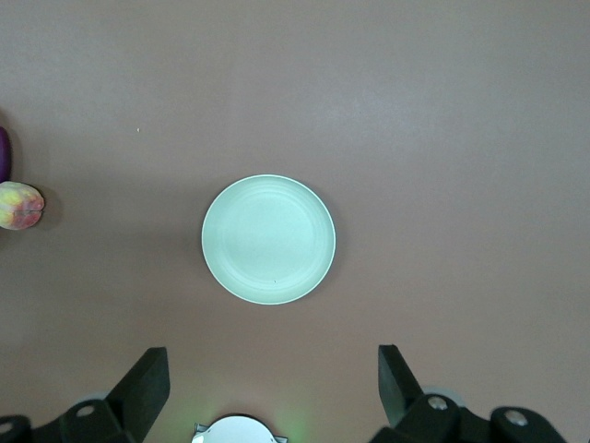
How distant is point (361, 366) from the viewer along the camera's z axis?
669mm

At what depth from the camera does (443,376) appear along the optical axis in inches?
26.30

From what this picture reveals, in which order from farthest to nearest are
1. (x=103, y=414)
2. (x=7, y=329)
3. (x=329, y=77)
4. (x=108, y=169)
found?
1. (x=7, y=329)
2. (x=108, y=169)
3. (x=329, y=77)
4. (x=103, y=414)

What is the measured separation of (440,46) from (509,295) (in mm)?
441

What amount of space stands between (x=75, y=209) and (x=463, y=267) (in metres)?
0.686

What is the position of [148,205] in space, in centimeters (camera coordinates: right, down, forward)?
(-25.6, -3.0, 61.3)

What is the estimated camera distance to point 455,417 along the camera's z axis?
98 millimetres

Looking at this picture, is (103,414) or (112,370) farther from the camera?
(112,370)

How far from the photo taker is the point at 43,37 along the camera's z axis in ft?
1.840

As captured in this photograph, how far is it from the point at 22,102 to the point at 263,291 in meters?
0.506

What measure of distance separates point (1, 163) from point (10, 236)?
0.135 metres

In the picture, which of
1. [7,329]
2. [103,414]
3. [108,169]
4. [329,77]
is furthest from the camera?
[7,329]

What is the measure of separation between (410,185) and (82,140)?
55.4 cm

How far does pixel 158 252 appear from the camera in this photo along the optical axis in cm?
63.0

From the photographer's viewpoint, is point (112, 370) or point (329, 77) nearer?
point (329, 77)

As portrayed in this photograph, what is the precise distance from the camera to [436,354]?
0.659m

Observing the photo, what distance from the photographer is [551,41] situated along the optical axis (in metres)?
0.543

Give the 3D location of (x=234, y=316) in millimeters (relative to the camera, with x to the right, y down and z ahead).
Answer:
(-115, 170, 653)

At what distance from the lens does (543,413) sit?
2.232ft

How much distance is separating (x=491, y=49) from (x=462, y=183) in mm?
209

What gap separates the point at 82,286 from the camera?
0.647m

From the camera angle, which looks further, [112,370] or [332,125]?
[112,370]

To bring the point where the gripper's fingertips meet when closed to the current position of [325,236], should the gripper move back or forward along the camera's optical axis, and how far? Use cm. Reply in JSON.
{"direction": "forward", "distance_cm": 44.0}

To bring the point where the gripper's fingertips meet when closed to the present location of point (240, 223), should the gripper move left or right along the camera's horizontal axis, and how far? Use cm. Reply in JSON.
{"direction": "left", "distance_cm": 8.6}

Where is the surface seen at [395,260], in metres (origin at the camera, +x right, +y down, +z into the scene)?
(0.171, 0.066, 0.624)

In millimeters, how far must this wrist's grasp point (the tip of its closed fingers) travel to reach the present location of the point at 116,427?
80

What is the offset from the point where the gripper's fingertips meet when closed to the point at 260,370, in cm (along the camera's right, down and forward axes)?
(-5.9, 22.0, 51.2)
